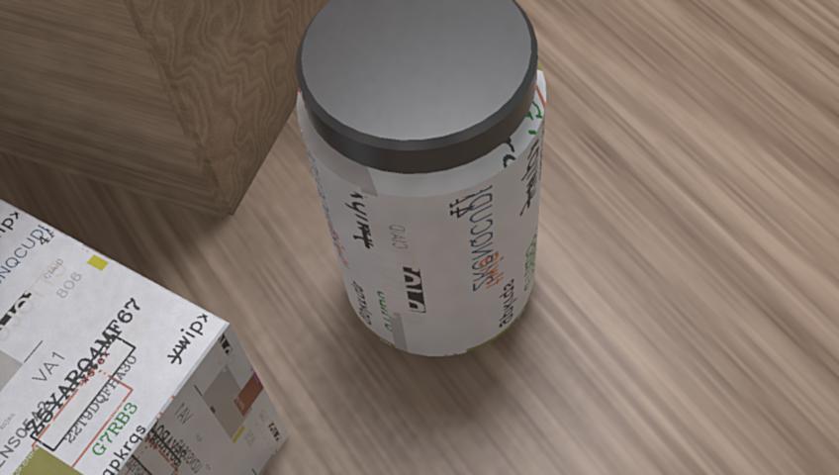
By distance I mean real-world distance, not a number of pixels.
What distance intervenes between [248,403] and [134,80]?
122mm

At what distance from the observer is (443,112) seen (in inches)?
10.28

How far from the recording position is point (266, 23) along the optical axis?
390 millimetres

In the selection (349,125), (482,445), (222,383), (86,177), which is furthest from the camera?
(86,177)

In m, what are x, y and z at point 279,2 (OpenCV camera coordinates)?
(-0.058, -0.097, 0.396)

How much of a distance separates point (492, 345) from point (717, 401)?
3.36 inches

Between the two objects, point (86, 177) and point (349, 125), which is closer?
point (349, 125)

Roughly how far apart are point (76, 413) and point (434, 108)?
0.130 meters

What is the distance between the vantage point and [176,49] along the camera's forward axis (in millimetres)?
332

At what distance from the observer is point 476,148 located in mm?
264

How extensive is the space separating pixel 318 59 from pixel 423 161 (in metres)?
0.044

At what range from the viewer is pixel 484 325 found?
35.0 centimetres

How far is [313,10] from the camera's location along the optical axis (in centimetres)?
42.9

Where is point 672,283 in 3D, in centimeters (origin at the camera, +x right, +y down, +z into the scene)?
(10.0, 1.8, 37.9)

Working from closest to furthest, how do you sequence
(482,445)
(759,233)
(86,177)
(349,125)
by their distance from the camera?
(349,125) → (482,445) → (759,233) → (86,177)

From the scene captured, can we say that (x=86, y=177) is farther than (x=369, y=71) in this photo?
Yes

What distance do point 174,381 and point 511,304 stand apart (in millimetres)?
132

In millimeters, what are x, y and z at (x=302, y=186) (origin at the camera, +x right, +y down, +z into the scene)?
(-51, -22, 416)

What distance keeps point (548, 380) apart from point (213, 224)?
156 mm

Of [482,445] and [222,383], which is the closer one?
[222,383]

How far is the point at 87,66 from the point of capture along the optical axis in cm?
34.4

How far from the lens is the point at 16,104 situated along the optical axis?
1.284 feet

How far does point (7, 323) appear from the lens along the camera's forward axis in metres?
0.282
